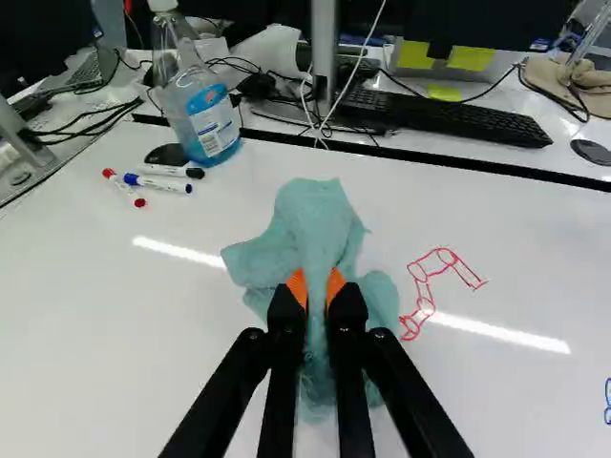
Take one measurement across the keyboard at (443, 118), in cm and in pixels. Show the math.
Actual size ≈ 42.5 cm
Edge pixels: (340, 102), (547, 135)
Size in the image = sqrt((547 - 340)^2 + (135 - 102)^2) = 210 px
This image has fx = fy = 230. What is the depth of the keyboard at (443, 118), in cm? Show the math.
Depth = focal length * actual size / size in the image = 230 * 42.5 / 210 = 46.5 cm
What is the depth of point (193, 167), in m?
0.401
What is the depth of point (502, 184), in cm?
40.1
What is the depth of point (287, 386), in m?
0.097
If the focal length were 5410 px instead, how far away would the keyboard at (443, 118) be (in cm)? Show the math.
Depth = focal length * actual size / size in the image = 5410 * 42.5 / 210 = 1094.9 cm
